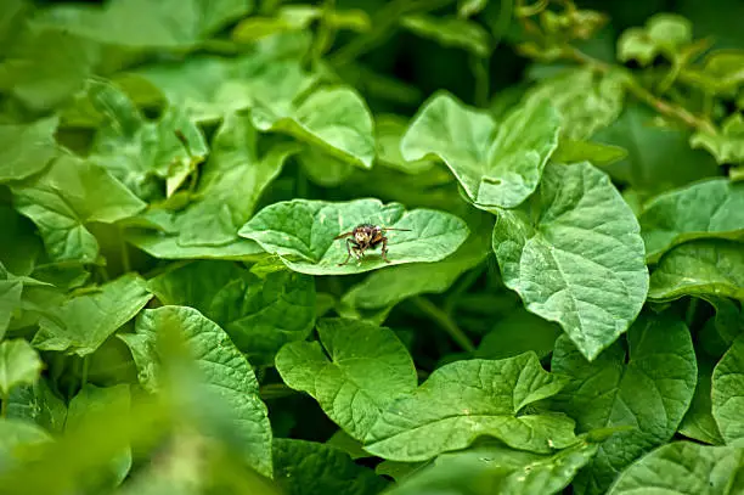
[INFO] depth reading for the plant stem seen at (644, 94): 36 centimetres
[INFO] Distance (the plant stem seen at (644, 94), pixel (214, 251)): 14 centimetres
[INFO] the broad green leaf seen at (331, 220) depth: 29 centimetres
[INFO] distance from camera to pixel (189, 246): 30 centimetres
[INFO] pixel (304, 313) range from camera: 29 centimetres
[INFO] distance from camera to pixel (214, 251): 29 centimetres
